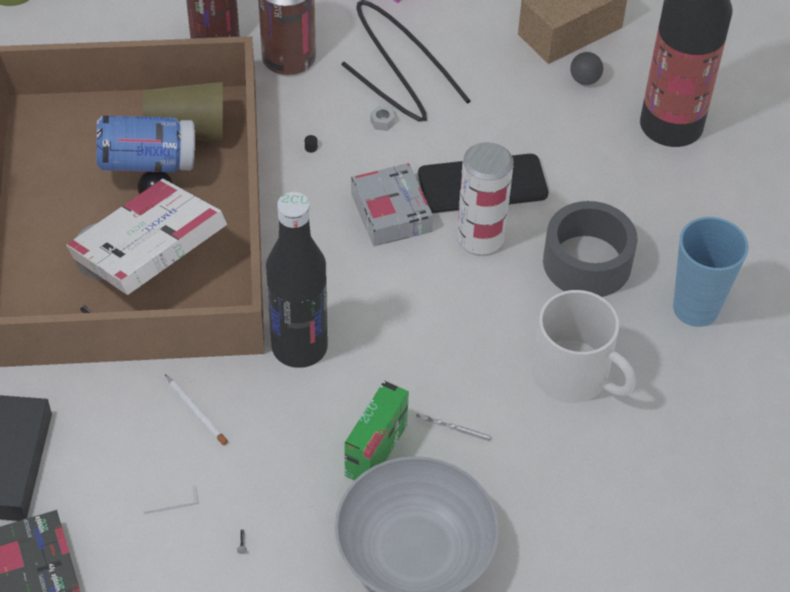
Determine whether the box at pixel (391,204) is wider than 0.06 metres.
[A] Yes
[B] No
[A] Yes
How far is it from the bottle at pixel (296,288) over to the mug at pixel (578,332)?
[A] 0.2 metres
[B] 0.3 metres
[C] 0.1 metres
[B] 0.3 metres
